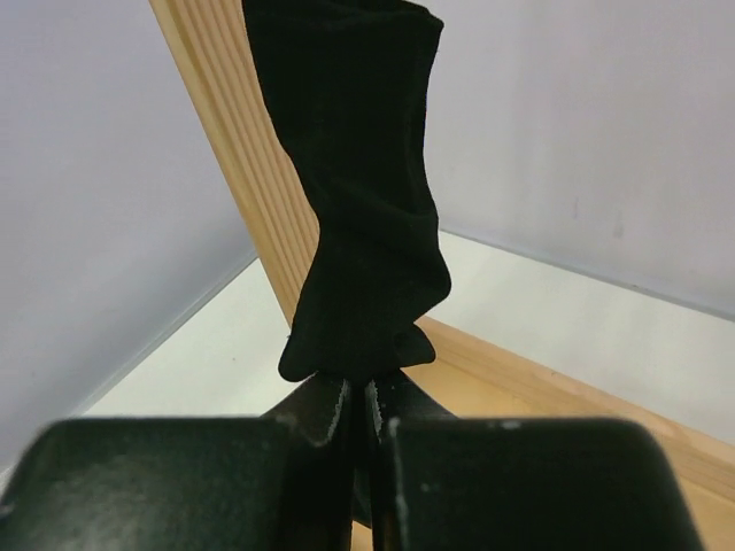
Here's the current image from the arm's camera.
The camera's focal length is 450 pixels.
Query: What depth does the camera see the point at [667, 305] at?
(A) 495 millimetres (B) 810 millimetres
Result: A
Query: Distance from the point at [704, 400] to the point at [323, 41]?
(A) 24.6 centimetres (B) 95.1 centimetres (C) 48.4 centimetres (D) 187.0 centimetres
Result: C
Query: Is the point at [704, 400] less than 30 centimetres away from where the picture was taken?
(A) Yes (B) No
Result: B
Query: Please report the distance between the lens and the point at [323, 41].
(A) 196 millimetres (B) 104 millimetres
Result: B
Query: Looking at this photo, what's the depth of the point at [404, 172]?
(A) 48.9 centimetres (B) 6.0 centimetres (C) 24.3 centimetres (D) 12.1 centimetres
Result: D
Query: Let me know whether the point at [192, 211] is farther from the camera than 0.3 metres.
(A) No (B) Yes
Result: B
